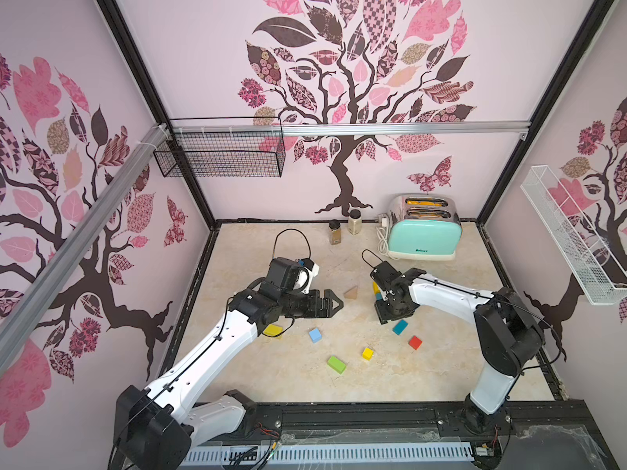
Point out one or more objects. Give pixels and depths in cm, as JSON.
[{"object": "red cube block", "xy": [415, 342], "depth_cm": 89.6}, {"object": "mint green toaster", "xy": [422, 227], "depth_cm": 99.4}, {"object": "brown spice jar", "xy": [336, 234], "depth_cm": 111.1}, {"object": "green rectangle block", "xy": [336, 363], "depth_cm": 84.3}, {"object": "white toaster power cord", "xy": [383, 220], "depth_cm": 108.9}, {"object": "small yellow cube block", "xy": [368, 353], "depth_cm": 85.7}]
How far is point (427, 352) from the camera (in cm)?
88.2
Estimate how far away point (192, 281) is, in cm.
110.7
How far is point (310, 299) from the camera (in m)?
0.677
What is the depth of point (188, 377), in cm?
43.1
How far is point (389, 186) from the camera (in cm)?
116.5
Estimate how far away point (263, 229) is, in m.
1.225
